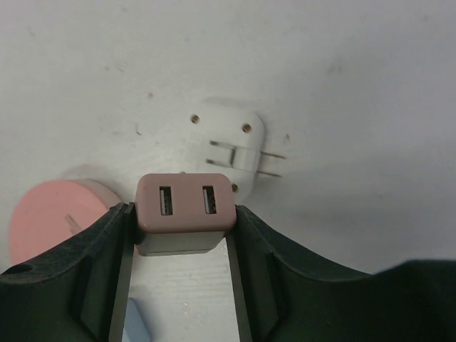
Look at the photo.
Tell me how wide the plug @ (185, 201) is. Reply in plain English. The width of the plug @ (185, 201) is 3.9cm.
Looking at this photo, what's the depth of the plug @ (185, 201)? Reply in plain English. The plug @ (185, 201) lies at roughly 12.4cm from the camera.
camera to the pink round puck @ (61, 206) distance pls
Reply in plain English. In camera coordinates, the pink round puck @ (61, 206) has a depth of 23.0cm.
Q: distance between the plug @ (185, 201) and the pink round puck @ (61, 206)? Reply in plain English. Measured in 3D, the distance from the plug @ (185, 201) to the pink round puck @ (61, 206) is 14.2cm.
